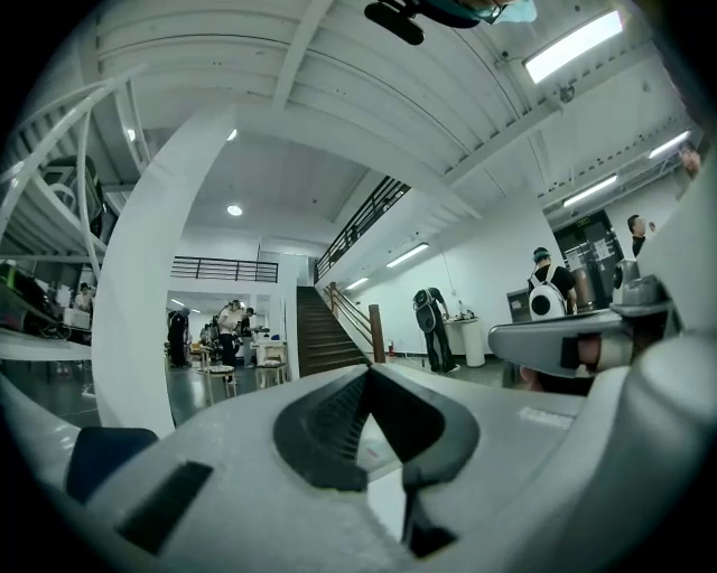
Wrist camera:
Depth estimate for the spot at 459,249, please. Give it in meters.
about 2.938 meters
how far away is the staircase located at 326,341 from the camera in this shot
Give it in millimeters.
about 3408 millimeters
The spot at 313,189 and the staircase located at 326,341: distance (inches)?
about 193.4 inches
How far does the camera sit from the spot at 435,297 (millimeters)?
about 2786 millimeters
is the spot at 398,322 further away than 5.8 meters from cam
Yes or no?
no
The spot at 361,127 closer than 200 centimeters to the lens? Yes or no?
yes
